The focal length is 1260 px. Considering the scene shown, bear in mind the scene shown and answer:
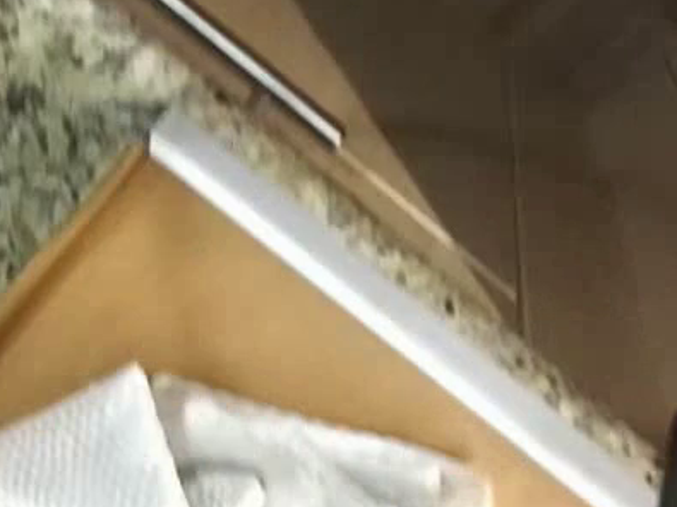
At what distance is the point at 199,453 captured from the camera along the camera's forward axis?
0.457 metres

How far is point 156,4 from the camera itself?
1.654 ft

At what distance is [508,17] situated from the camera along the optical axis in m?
1.268

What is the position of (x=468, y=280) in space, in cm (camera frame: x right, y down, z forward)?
(4.8, 1.1, 50.8)

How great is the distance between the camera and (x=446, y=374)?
0.466 metres

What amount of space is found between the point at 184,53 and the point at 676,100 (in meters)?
0.672

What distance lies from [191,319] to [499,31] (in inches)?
33.45

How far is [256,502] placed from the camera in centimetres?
44.6

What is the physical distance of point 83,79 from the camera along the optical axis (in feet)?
1.496

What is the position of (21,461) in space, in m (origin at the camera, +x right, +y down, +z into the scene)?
(-0.119, 0.078, 0.459)

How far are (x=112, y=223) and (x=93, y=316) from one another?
3.9cm

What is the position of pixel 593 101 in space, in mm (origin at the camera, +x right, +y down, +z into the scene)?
(235, -143, 1283)

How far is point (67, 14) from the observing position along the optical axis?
45.0cm

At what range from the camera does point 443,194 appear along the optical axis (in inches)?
23.03

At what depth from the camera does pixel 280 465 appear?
0.463 metres
